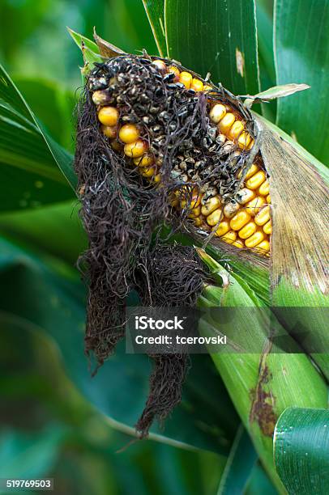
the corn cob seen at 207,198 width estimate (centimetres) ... 4.0
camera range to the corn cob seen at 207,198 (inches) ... 11.5
